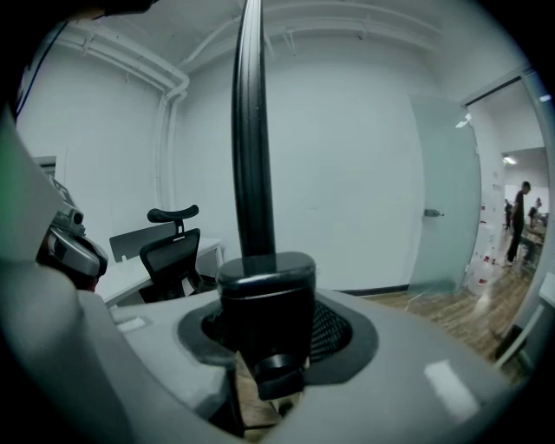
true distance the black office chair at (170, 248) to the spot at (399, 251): 202.8 cm
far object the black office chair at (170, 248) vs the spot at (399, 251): the spot at (399, 251)
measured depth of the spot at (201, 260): 159.2 cm
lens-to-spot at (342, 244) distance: 118.9 cm
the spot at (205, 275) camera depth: 162.5 cm
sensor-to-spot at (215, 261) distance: 153.0 cm
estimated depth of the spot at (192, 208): 82.3 cm
